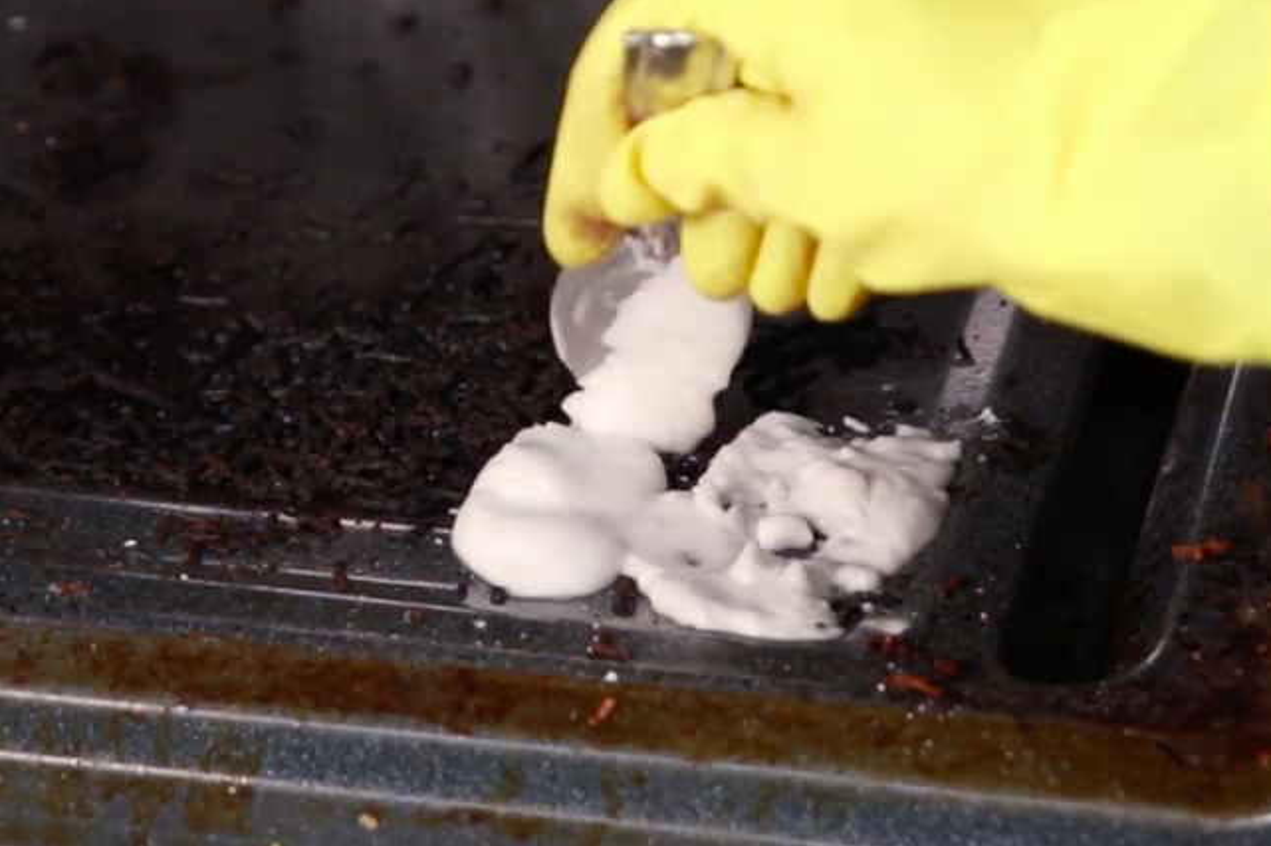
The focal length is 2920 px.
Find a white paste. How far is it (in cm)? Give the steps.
Location: (714, 522)
Endpoints: (488, 466), (940, 518)
Apparent size = √((940 - 488)² + (518 - 466)²) = 455 px
True size ≈ 11.0 cm
Distance = focal length · true size / apparent size = 2920 · 11.0 / 455 = 70.6 cm
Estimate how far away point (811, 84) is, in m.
0.62
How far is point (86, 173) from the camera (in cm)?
85.6
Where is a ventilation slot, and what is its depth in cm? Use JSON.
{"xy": [1133, 381], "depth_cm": 76.1}
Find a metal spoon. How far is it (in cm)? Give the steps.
Location: (651, 246)
Endpoints: (576, 377), (691, 32)
Apparent size = √((691 - 576)² + (377 - 32)²) = 364 px
True size ≈ 9.3 cm
Distance = focal length · true size / apparent size = 2920 · 9.3 / 364 = 74.6 cm
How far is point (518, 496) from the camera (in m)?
0.70
